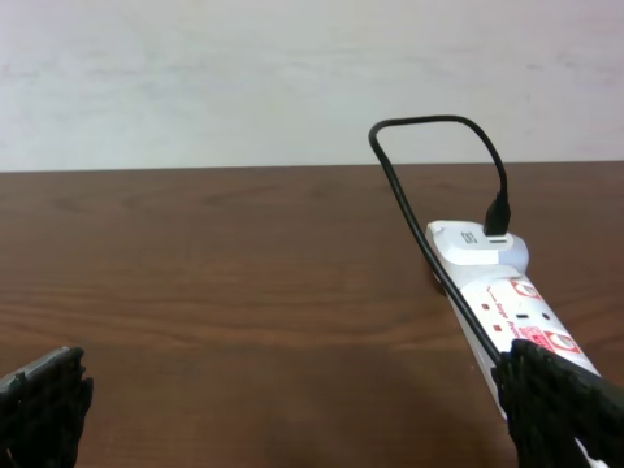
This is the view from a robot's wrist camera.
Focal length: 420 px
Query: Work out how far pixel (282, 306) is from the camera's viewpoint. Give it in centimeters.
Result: Its depth is about 35.8cm.
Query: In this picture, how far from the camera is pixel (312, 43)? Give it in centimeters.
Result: Depth: 53.3cm.
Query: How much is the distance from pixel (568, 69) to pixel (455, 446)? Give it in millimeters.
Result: Looks like 516mm.
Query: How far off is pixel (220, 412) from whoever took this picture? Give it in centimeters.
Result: It's 27.1cm away.
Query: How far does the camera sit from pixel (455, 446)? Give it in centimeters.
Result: Maybe 25.3cm.
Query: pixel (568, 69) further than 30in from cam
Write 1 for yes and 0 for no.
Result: 0
